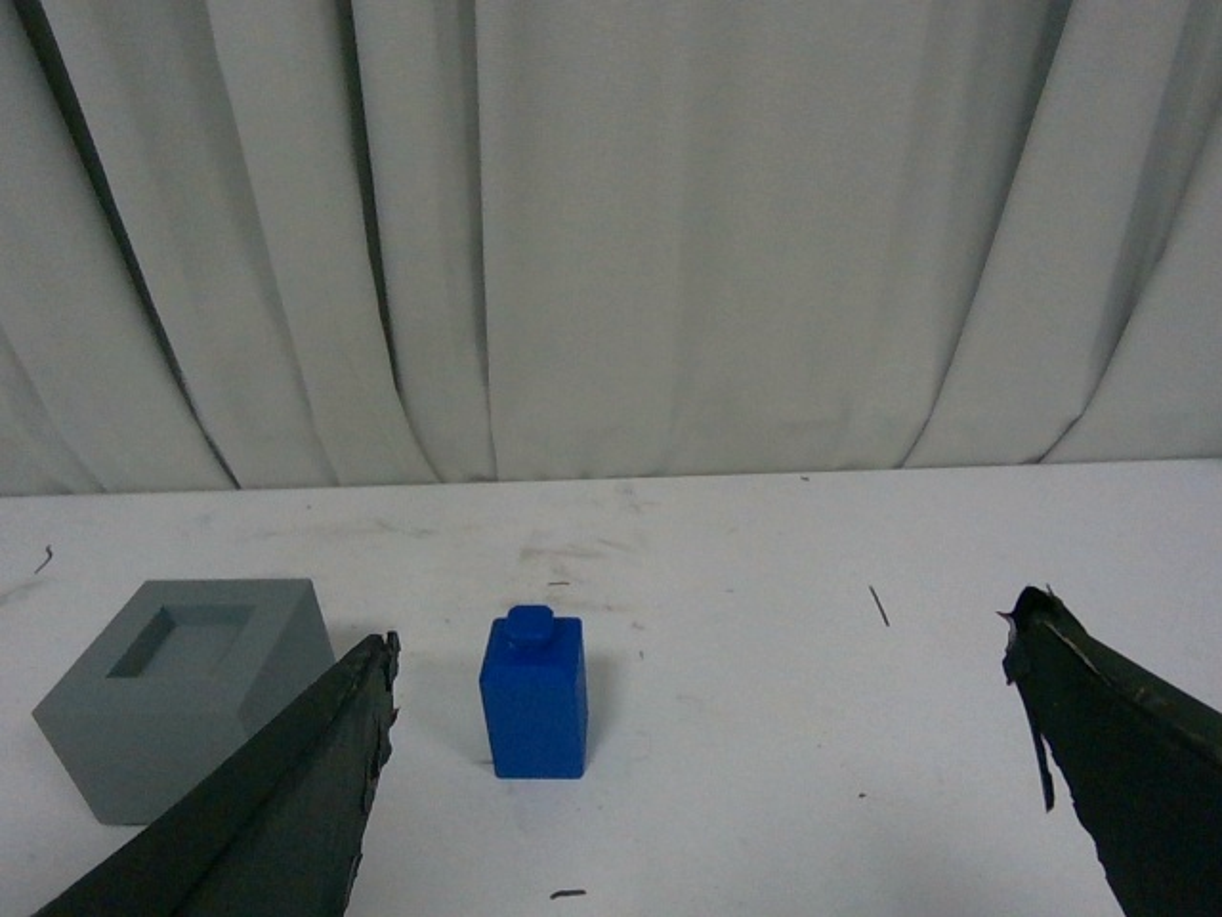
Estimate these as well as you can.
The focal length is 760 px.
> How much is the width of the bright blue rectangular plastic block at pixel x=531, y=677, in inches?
approximately 1.9 in
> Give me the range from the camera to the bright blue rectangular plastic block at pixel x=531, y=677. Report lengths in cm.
approximately 35.0 cm
